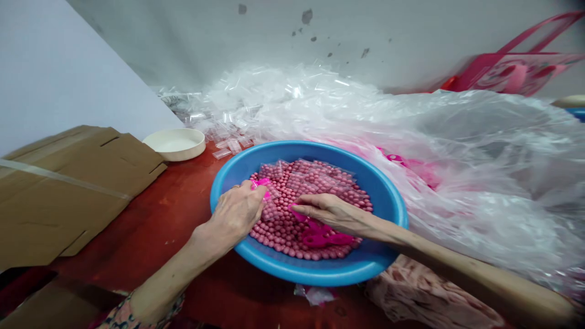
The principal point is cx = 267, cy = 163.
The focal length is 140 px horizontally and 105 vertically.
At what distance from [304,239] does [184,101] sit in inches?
30.83

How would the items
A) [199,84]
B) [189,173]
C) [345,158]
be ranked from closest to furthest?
[345,158], [189,173], [199,84]

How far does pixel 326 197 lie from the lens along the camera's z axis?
205 mm

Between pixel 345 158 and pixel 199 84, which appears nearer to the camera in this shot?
pixel 345 158

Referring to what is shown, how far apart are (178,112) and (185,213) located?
22.66 inches

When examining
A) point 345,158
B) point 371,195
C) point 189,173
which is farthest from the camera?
point 189,173

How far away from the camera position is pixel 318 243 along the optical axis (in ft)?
0.800

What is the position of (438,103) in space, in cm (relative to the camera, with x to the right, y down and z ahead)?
(31.9, -14.9, 26.9)

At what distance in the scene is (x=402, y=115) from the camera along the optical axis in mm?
300

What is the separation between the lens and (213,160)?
1.531 ft

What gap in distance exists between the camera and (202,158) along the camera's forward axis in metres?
0.474

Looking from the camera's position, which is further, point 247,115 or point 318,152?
point 247,115

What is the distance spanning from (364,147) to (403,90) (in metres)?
0.529

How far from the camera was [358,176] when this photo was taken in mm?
316

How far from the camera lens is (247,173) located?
0.357 metres

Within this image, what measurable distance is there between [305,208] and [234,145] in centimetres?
36.9

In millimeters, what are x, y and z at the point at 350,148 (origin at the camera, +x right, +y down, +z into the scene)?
(186, -45, 328)

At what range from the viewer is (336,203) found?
0.193 meters

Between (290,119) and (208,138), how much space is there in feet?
1.049

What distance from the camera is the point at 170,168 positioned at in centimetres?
43.8

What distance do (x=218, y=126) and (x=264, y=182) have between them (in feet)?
1.186

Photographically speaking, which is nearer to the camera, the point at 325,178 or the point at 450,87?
the point at 325,178

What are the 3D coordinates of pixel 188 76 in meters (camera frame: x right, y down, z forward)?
(-0.384, -0.560, 0.695)
